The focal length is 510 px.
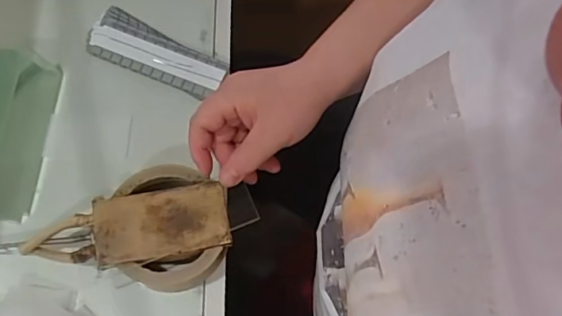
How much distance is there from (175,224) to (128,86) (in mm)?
158

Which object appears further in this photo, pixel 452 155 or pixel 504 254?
pixel 452 155

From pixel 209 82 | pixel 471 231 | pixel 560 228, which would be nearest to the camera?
pixel 560 228

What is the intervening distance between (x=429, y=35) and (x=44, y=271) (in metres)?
0.34

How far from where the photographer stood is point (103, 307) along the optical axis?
15.49 inches

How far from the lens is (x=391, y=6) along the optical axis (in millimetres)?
413

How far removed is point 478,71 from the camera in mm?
277

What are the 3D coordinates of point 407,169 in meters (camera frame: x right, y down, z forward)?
(0.078, 0.007, 0.311)

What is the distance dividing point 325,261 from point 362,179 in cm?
10.8

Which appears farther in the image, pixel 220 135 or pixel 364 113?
pixel 220 135

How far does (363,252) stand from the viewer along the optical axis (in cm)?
32.9

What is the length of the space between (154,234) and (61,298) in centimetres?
9.0

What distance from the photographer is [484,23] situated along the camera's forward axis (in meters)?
0.28

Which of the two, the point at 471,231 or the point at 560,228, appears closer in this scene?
the point at 560,228

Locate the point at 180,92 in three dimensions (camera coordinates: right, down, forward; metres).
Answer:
(-0.093, -0.061, 0.470)

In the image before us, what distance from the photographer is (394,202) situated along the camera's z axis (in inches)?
12.39

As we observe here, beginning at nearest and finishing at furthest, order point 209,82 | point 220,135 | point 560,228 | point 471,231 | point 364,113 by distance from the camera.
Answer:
point 560,228 < point 471,231 < point 364,113 < point 220,135 < point 209,82

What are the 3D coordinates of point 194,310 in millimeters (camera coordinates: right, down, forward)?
(-70, 122, 406)

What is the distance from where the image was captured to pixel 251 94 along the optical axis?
363 mm

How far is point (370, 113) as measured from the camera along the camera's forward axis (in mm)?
352

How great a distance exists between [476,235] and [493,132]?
0.06 meters

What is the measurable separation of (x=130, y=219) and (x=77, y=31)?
0.694ft

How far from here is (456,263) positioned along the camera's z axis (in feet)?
0.88
